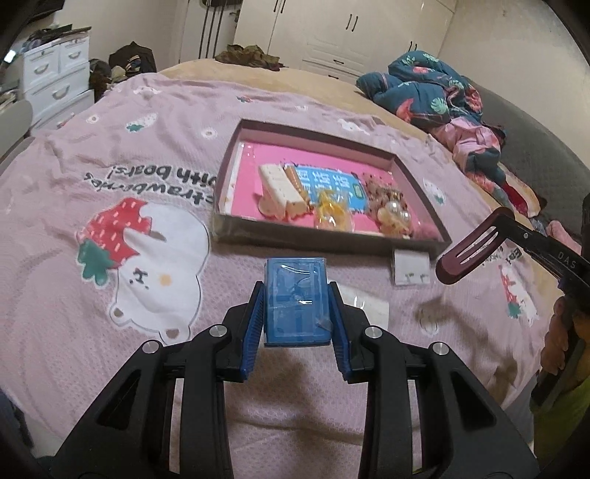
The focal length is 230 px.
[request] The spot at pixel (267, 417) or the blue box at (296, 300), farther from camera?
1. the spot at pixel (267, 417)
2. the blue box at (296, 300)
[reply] 1
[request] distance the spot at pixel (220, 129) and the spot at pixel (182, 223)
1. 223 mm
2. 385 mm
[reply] 1
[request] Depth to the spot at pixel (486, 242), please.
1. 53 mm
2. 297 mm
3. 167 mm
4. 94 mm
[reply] 3
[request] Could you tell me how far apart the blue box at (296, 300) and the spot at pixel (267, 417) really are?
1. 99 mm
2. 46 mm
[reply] 1
